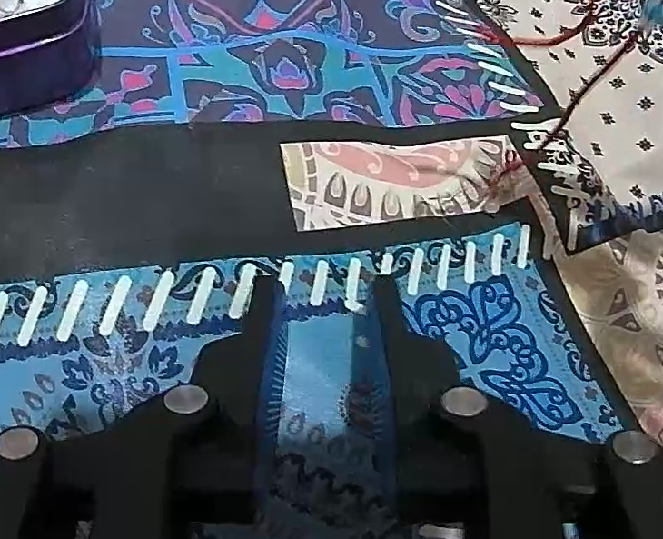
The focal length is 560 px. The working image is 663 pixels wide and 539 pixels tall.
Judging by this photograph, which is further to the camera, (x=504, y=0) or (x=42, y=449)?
(x=504, y=0)

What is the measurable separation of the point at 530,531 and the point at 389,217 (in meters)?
0.111

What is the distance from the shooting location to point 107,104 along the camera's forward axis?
0.143 meters

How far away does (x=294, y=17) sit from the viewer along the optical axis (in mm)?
177

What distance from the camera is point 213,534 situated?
111 millimetres

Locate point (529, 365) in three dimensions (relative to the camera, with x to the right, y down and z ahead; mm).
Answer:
(55, 29, 149)

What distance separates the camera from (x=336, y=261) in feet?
0.478

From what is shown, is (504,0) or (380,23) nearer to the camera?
(380,23)

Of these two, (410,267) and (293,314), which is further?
(410,267)

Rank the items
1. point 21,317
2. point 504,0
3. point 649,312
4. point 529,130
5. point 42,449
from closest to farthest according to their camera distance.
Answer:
point 42,449, point 21,317, point 649,312, point 529,130, point 504,0

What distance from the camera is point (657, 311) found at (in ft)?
0.555

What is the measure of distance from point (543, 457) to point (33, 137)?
14.0 cm

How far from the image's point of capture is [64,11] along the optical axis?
0.118m

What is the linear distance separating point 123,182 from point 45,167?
22 mm

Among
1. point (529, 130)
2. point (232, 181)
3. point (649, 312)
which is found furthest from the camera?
point (529, 130)

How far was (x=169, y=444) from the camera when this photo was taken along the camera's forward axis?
0.074m

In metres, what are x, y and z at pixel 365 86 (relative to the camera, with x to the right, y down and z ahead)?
(0.012, -0.061, 0.179)

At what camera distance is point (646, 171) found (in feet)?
0.670

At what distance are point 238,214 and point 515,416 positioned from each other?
89 millimetres

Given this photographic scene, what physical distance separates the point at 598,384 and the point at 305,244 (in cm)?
9.6

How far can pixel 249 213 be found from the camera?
14.2cm

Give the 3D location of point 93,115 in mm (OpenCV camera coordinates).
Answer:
(-67, -40, 141)

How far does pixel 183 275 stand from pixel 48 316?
3.4cm
